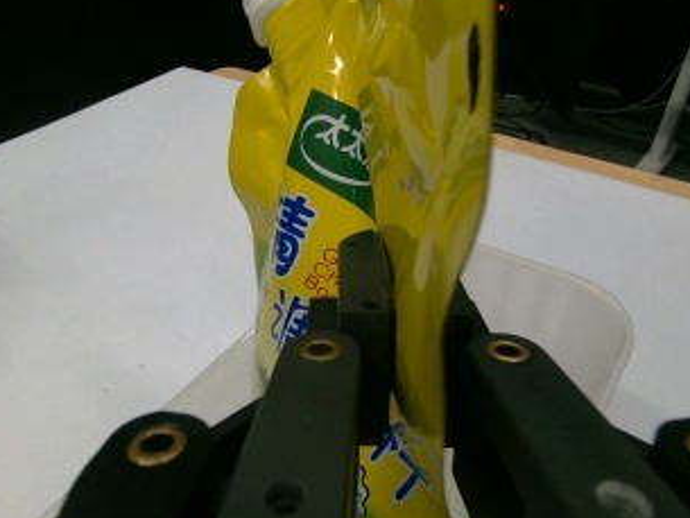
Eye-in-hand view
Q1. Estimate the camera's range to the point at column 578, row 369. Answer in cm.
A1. 19

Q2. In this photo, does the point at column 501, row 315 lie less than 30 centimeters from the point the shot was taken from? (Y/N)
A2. Y

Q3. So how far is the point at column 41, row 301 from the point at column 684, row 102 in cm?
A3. 163

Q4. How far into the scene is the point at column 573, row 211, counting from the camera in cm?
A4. 35

